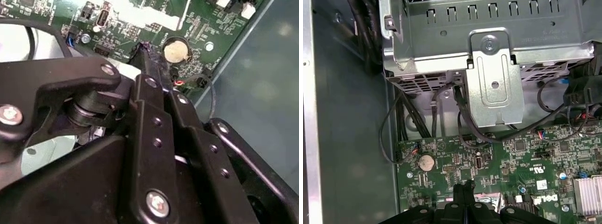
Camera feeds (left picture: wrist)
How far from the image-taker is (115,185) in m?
0.076

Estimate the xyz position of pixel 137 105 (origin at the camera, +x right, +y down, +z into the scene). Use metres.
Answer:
(-0.004, -0.002, 0.104)

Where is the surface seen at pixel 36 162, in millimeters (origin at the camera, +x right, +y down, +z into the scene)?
(-79, 35, 200)

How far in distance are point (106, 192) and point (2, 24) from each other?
0.218m

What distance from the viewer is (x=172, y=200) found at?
0.234ft

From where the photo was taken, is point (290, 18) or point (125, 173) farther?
point (290, 18)

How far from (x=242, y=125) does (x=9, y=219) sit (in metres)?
0.170

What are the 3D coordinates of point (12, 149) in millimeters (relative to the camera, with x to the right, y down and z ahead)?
(-34, 9, 69)

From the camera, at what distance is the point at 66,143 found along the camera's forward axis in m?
0.193

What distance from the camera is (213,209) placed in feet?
0.263

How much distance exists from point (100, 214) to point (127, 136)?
3.3cm

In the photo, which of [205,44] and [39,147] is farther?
[205,44]

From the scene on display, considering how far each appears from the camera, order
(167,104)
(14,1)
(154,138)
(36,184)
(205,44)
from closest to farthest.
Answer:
(36,184), (154,138), (167,104), (14,1), (205,44)

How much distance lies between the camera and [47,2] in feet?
0.690

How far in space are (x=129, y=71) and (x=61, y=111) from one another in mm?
43

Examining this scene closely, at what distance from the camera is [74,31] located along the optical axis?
0.741 feet

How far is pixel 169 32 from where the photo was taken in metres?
0.231

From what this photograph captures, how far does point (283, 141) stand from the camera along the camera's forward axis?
163 mm

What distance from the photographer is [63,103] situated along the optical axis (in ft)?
0.334

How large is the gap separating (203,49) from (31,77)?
0.180 meters

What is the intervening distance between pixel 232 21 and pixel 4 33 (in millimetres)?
192

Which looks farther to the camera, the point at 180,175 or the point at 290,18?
the point at 290,18

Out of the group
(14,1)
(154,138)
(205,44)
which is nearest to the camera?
(154,138)
